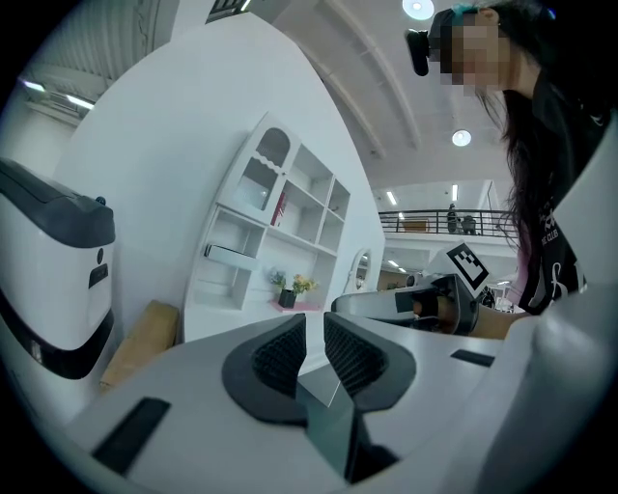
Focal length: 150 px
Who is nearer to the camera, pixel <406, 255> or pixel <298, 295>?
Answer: pixel <298, 295>
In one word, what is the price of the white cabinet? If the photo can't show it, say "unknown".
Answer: Unknown
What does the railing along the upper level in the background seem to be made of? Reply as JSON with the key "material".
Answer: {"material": "metal"}
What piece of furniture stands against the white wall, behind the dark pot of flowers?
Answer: A white shelving cabinet
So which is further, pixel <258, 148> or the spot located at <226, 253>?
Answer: pixel <258, 148>
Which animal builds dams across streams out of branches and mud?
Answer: Beavers build dams across streams out of branches and mud.
